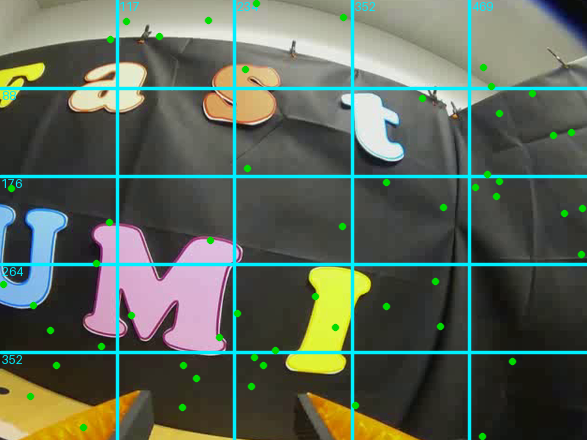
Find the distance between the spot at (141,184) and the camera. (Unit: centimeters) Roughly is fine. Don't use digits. sixty-seven centimetres
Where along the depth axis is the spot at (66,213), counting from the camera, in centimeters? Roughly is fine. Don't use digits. sixty-one centimetres
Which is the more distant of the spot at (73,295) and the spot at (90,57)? the spot at (90,57)
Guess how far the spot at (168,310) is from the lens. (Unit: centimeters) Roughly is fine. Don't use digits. sixty-two centimetres
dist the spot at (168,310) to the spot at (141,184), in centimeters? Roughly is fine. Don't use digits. thirty-six centimetres
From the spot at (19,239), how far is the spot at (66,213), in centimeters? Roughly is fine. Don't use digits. seventeen centimetres
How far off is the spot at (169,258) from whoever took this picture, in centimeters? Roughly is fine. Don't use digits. sixty-four centimetres
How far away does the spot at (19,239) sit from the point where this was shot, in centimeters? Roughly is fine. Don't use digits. fifty-five centimetres
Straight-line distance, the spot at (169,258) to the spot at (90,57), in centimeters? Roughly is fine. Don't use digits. eighty-five centimetres
